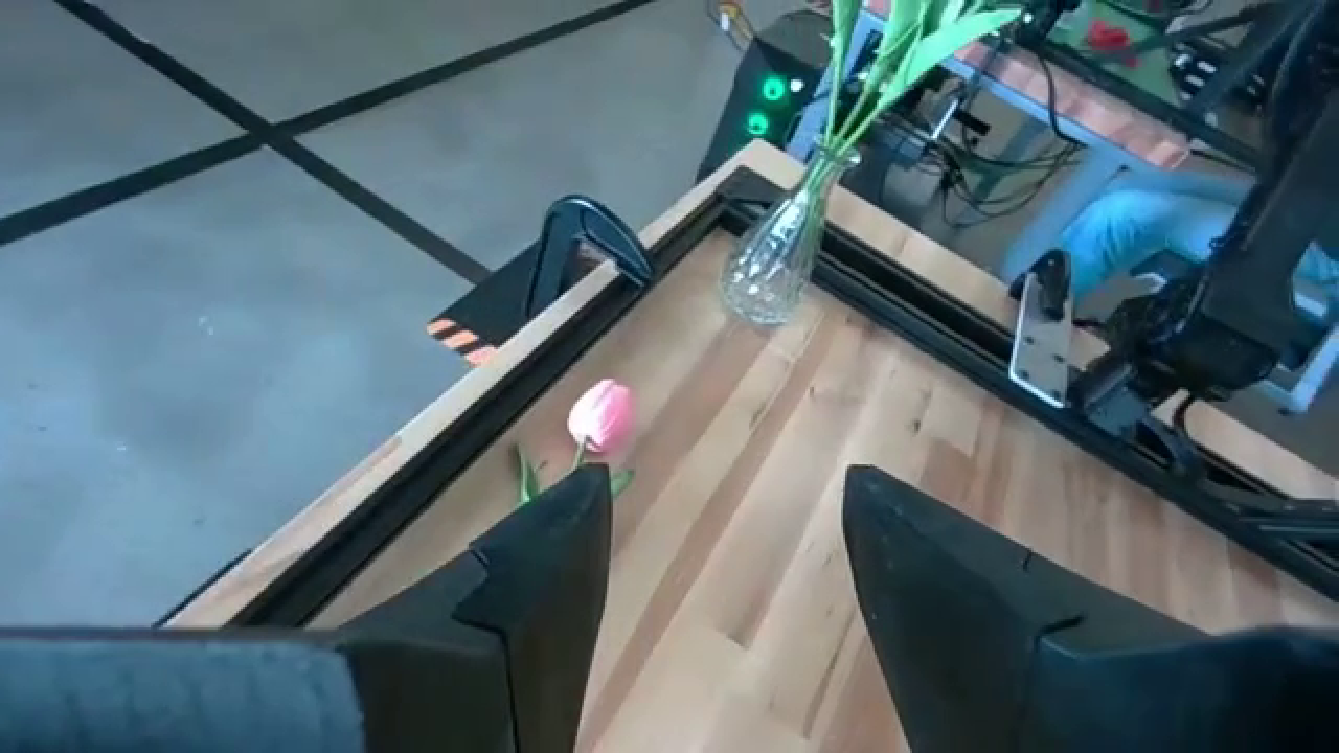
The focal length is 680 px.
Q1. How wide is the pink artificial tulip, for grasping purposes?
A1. Approx. 4.5 cm

